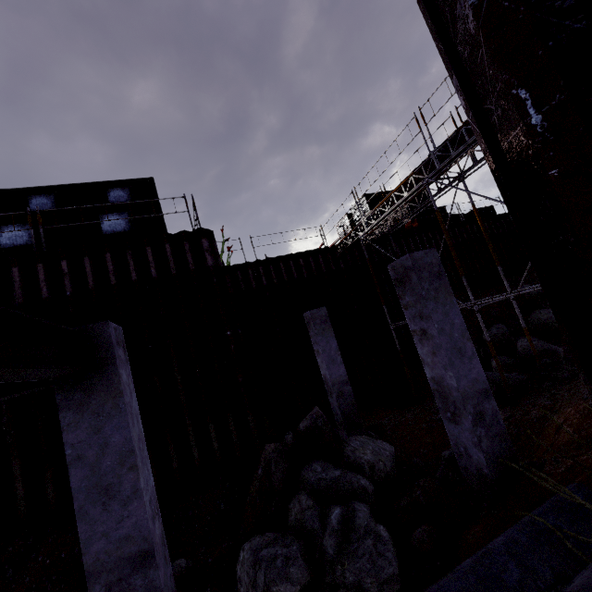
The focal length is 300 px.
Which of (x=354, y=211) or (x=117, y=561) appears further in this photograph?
(x=354, y=211)

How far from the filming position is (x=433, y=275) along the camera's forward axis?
495cm

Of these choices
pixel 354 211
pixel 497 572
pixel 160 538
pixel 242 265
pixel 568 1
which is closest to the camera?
pixel 568 1

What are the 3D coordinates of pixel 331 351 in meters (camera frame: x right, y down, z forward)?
(1.14, 1.78, 9.44)

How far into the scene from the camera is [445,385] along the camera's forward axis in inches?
189

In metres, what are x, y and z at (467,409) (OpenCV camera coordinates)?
(2.62, 1.73, 4.53)

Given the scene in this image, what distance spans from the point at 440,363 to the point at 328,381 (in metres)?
5.02

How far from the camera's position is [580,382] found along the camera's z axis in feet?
23.0

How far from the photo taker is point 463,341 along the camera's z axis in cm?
481

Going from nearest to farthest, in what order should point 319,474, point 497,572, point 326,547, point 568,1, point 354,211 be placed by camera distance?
point 568,1, point 497,572, point 326,547, point 319,474, point 354,211

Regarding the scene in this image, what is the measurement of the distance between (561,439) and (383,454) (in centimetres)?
320

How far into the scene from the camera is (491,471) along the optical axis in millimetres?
4395

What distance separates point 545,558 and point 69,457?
15.8 feet

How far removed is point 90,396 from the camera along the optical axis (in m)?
3.19

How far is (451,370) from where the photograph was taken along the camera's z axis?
4.61 meters

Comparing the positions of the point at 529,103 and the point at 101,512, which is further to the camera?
the point at 101,512

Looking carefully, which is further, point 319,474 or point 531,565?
point 319,474

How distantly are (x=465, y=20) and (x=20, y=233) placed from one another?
508 inches

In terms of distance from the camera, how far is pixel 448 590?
2.74m

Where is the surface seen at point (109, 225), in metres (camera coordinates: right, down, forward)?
(-6.59, -2.50, 10.46)

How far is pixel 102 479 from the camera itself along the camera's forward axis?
306 centimetres

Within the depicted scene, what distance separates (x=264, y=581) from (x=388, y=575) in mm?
1633

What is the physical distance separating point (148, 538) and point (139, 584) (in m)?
0.38
